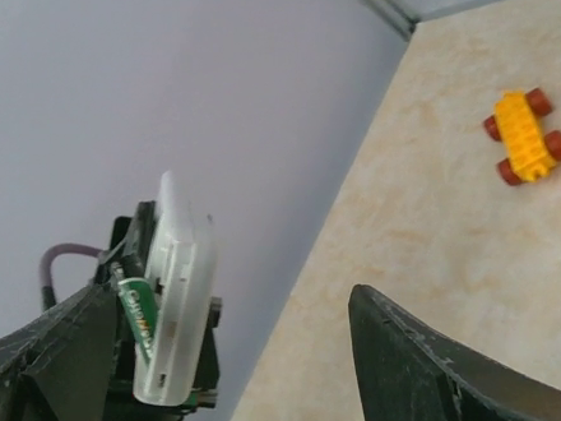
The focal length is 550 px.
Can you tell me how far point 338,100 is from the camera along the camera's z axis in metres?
0.835

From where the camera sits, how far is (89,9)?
2.092 feet

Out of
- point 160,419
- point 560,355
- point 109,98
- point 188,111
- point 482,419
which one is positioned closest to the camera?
point 482,419

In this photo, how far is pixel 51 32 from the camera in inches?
24.34

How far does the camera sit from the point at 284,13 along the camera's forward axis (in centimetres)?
77.6

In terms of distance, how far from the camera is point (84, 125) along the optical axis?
0.646 m

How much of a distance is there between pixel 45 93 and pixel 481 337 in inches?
20.77

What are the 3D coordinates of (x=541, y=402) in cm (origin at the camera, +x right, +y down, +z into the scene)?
(3.5, 2.6, 7.5)

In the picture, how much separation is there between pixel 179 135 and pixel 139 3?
16.8 centimetres

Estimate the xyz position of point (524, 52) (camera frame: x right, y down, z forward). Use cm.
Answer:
(27.1, -17.5, 63.3)

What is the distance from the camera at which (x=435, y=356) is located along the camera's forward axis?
0.312 ft

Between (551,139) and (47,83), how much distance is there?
531mm

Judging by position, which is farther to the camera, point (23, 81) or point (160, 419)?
point (23, 81)

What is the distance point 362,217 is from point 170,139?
26.5 cm

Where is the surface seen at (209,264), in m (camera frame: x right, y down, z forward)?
(-0.020, 0.015, 0.151)

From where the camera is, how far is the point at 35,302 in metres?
0.632

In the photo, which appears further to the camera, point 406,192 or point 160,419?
point 406,192

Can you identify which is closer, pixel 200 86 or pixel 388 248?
pixel 388 248

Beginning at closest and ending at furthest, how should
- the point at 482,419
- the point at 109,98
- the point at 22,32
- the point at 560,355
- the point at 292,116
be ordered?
the point at 482,419 < the point at 560,355 < the point at 22,32 < the point at 109,98 < the point at 292,116

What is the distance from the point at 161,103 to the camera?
69.3 centimetres

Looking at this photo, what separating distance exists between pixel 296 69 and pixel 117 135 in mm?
277

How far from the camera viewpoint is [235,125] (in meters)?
0.750

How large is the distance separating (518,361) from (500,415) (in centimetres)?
44.2
